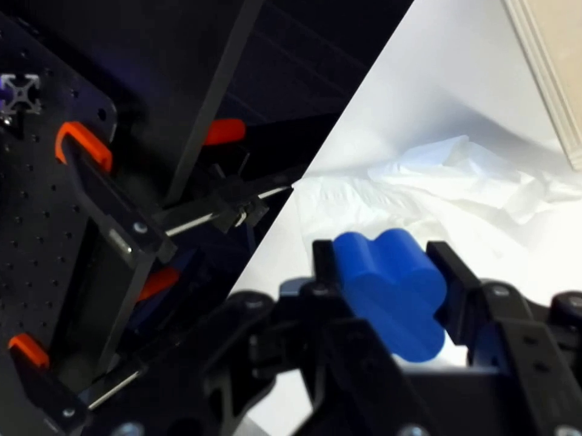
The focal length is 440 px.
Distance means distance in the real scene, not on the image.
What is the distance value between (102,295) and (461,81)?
1.049 ft

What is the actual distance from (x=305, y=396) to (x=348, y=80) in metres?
0.902

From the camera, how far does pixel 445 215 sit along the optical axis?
1.052 ft

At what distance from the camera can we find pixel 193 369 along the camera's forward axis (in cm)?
9.3

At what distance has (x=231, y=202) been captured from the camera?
13.05 inches

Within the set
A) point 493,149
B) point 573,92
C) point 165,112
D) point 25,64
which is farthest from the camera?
point 493,149

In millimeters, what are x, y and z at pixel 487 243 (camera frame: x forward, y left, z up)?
(312, -139, -18)

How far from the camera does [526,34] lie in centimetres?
18.5

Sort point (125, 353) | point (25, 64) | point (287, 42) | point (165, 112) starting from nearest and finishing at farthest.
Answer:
point (165, 112) → point (25, 64) → point (125, 353) → point (287, 42)

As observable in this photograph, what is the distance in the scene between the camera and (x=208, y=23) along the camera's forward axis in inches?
9.57

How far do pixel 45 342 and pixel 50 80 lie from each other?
0.731 ft

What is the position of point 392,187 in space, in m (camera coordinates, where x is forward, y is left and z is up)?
(0.334, -0.077, 0.023)

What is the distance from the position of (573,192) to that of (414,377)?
26.4 cm

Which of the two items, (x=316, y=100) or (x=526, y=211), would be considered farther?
(x=316, y=100)

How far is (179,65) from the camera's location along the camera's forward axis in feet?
0.853

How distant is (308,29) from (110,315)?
3.400 ft

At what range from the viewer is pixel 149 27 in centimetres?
26.2

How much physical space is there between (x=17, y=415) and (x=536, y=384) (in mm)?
550

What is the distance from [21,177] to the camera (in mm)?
338

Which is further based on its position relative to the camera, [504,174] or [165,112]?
[504,174]

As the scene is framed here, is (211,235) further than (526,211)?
Yes

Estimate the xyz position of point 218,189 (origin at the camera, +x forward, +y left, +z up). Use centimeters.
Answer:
(33.5, 5.4, 2.1)

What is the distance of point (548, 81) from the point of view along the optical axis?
0.610 ft
